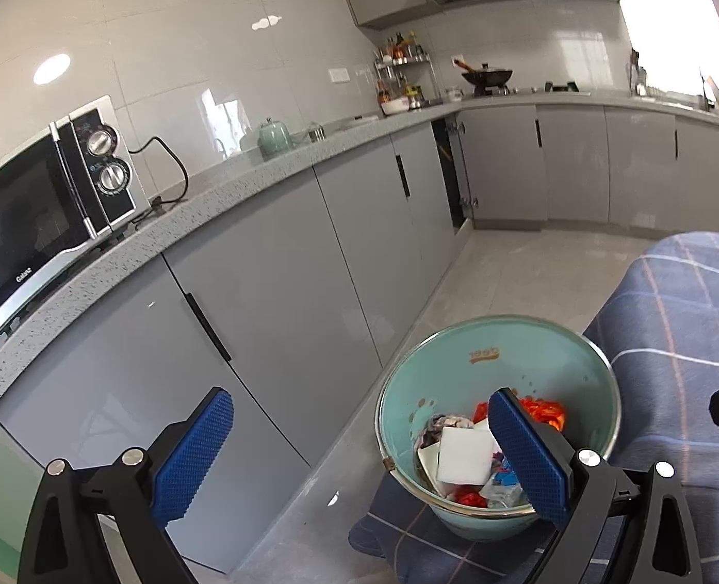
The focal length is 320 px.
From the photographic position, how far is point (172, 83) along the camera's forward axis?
816 millimetres

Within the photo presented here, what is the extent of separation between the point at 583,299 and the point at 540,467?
1355 mm

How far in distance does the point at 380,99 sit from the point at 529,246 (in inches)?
51.42

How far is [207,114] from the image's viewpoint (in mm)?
970

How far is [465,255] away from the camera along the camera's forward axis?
1626 mm

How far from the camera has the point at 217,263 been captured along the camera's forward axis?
0.508m

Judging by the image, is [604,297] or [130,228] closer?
[130,228]

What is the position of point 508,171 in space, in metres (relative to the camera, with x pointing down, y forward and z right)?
(-0.669, 1.523, 0.816)

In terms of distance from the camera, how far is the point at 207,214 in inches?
18.14

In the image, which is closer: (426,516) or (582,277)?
(426,516)

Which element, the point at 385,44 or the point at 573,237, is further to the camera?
the point at 385,44

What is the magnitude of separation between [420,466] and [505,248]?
1.517 meters

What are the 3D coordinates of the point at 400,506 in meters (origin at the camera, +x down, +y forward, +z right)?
(0.299, 0.369, 0.058)

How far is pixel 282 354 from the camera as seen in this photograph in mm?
657

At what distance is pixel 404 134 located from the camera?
1008 mm

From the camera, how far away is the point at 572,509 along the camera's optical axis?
4.6 cm

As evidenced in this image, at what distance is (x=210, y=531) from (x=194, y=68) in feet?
4.788

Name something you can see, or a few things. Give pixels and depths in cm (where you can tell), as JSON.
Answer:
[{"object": "microwave", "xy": [34, 221]}, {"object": "red-orange wrapper", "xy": [545, 410], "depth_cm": 28.5}, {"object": "teal bowl", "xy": [493, 361], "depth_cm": 34.9}, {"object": "wok", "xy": [488, 74], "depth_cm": 136.8}, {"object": "white foam block", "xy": [465, 454], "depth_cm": 27.2}, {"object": "speckled countertop", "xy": [235, 195], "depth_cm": 50.0}]
